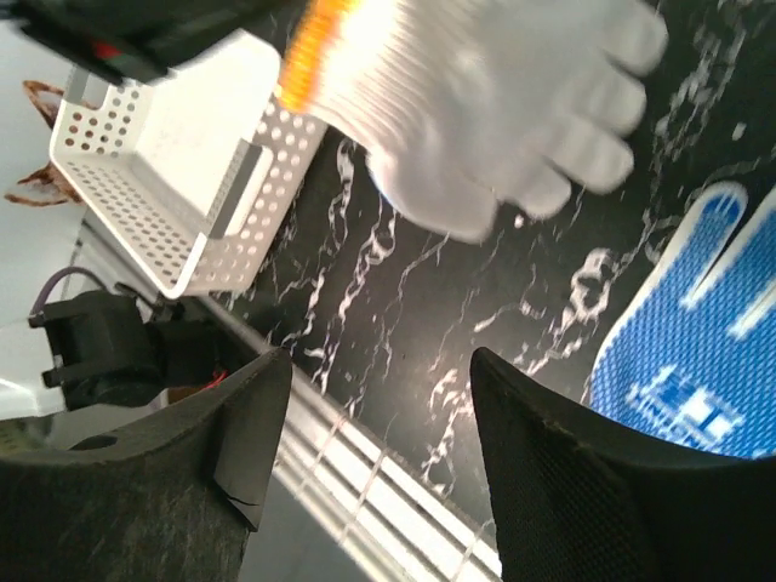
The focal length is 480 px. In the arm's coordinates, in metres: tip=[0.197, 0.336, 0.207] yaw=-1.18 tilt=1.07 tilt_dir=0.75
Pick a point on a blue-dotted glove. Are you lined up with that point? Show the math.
Blue-dotted glove: pixel (685, 364)
Going straight down, the gripper lands at: (540, 352)
Offset right in the image ≈ 0.080 m
Offset up in the image ≈ -0.005 m
Image right, in the arm's axes = (cos(yaw), sin(yaw)) = (cos(-1.18), sin(-1.18)) = (0.381, -0.925)
Image up, in the arm's axes = (-sin(yaw), cos(yaw)) = (0.925, 0.381)
Move = offset right × image right + offset up × image up = 0.080 × (0.381, -0.925) + (-0.005) × (0.925, 0.381) = (0.026, -0.076) m
Goal = tip + move = (0.197, 0.336) + (0.026, -0.076) = (0.223, 0.260) m
Length of the move = √(0.026² + (-0.076)²) = 0.080 m
Lined up (within 0.02 m)? 0.080 ≥ 0.02, so no
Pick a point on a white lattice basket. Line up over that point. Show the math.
White lattice basket: pixel (189, 164)
Going straight down, the gripper lands at: (540, 352)
Offset right in the image ≈ -0.363 m
Offset up in the image ≈ 0.196 m
Image right, in the arm's axes = (cos(yaw), sin(yaw)) = (cos(-1.18), sin(-1.18)) = (0.381, -0.925)
Image up, in the arm's axes = (-sin(yaw), cos(yaw)) = (0.925, 0.381)
Move = offset right × image right + offset up × image up = -0.363 × (0.381, -0.925) + 0.196 × (0.925, 0.381) = (0.043, 0.410) m
Goal = tip + move = (0.197, 0.336) + (0.043, 0.410) = (0.240, 0.746) m
Length of the move = √(0.043² + 0.410²) = 0.412 m
Lined up to begin with (within 0.02 m)? 0.412 ≥ 0.02, so no
